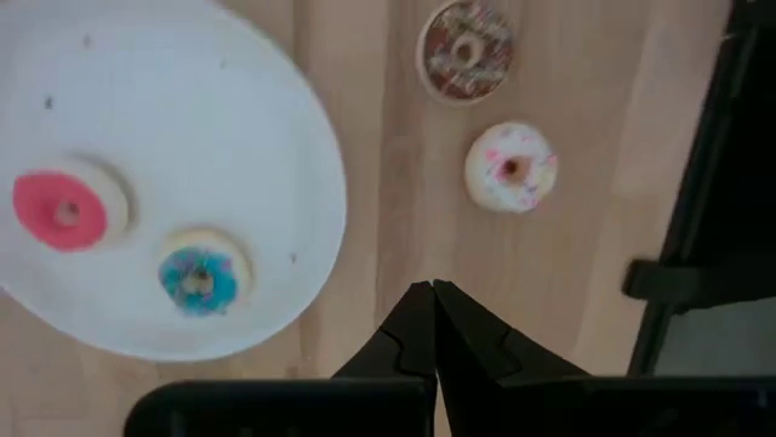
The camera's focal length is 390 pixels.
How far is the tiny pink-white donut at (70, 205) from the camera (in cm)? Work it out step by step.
True span ≈ 4.5 cm
Edge pixels: (56, 161), (85, 249)
Span in pixels = √((85 - 56)² + (249 - 161)²) = 93 px
Distance from the camera = focal length × true span / span in pixels = 390 × 4.5 / 93 = 18.9 cm
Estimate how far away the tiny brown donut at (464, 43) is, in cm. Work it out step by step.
True span ≈ 4.6 cm
Edge pixels: (422, 32), (506, 73)
Span in pixels = √((506 - 422)² + (73 - 32)²) = 93 px
Distance from the camera = focal length × true span / span in pixels = 390 × 4.6 / 93 = 19.3 cm
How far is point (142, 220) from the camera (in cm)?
21.8
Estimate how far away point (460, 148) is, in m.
0.221
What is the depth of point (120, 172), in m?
0.209
